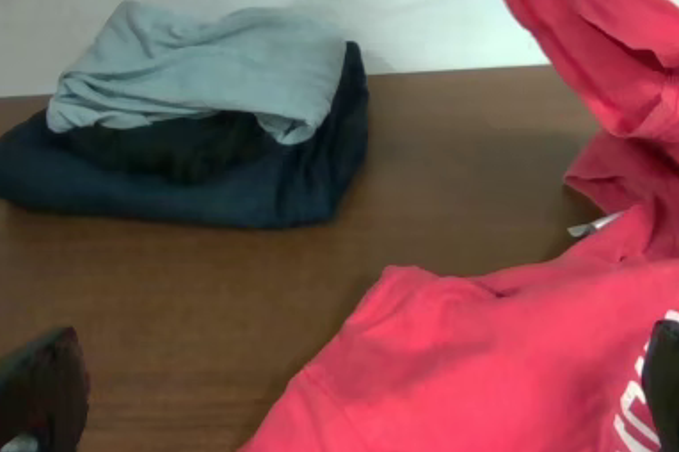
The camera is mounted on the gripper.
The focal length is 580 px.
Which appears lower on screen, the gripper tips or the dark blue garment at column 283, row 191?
The gripper tips

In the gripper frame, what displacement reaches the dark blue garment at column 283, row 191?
5.8 centimeters to the left, 12.8 centimeters down, 27.4 centimeters forward

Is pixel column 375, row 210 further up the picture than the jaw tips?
Yes

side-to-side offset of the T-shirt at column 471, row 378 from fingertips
4.7 centimeters to the right

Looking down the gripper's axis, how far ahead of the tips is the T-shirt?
11.8 centimeters

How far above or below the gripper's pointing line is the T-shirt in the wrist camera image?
13.4 centimeters down

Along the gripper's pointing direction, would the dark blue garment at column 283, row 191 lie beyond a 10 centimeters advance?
Yes

